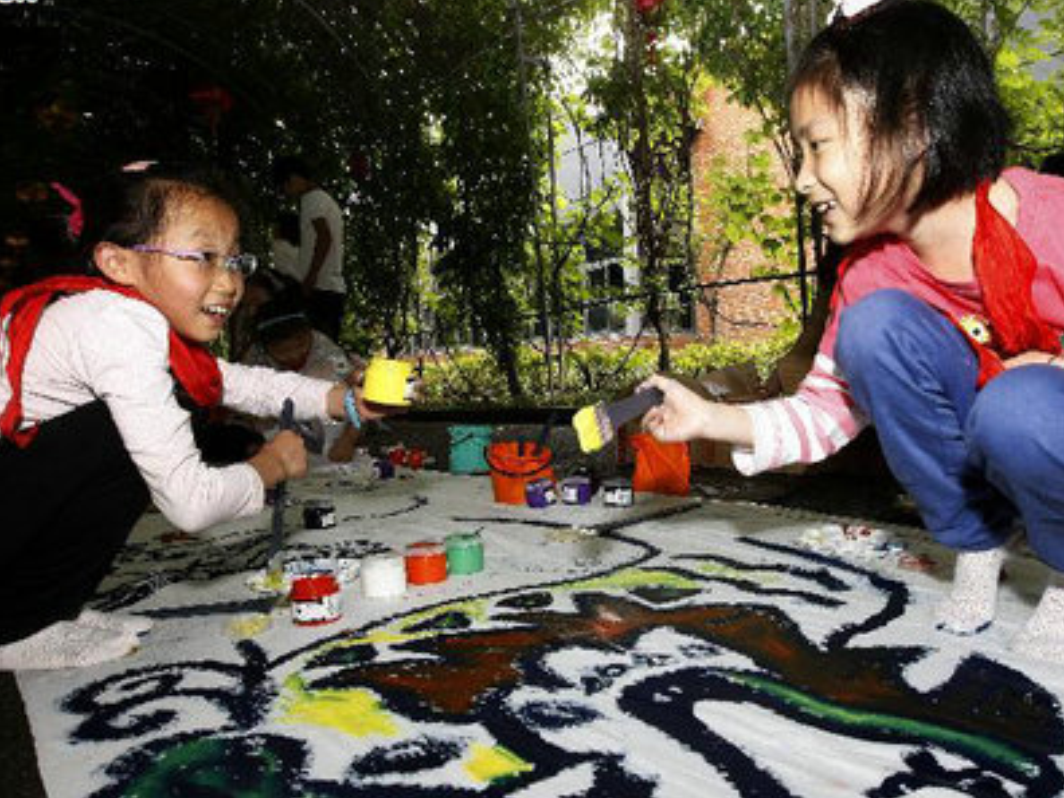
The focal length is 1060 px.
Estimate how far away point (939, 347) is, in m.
0.962
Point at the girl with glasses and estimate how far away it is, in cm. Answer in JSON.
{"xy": [57, 439], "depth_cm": 105.7}
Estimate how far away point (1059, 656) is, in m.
0.931
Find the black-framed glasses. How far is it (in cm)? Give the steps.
Pixel: (205, 259)
Edges: (130, 248), (253, 267)
Apparent span = √((253 - 130)² + (267 - 248)²) = 124 px
Real span ≈ 13.2 cm
Distance from the camera = focal length × real span / apparent span = 1060 × 13.2 / 124 = 112.8 cm
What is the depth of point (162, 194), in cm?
106.3
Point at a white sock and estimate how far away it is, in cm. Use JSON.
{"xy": [52, 648], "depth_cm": 108.6}
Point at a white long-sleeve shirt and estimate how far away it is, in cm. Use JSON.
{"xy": [52, 388], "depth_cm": 103.8}
